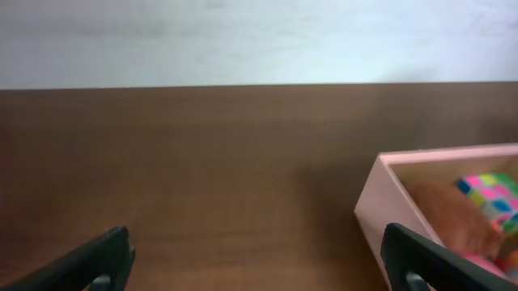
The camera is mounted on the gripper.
how much further forward from the gripper tips to the colourful puzzle cube near (490, 189)
I need it in cm. Approximately 18.0 centimetres
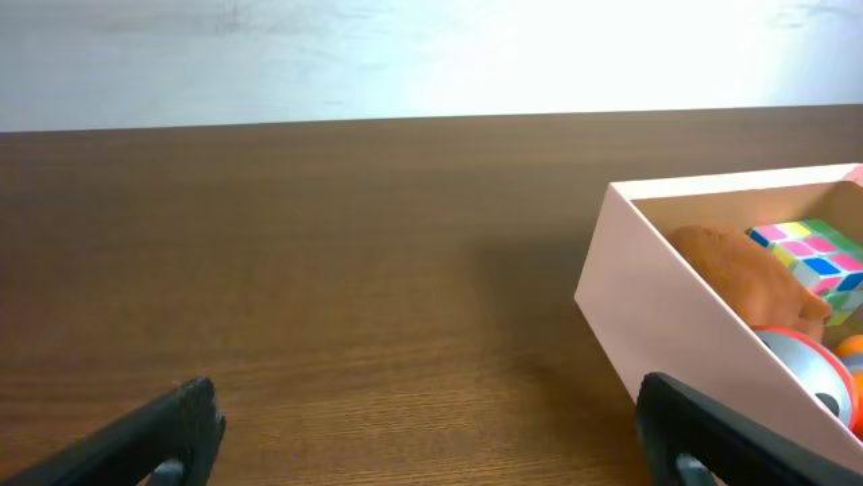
how much further forward from the gripper tips to the brown plush toy near (747, 276)
I need it in cm. Approximately 13.3 centimetres
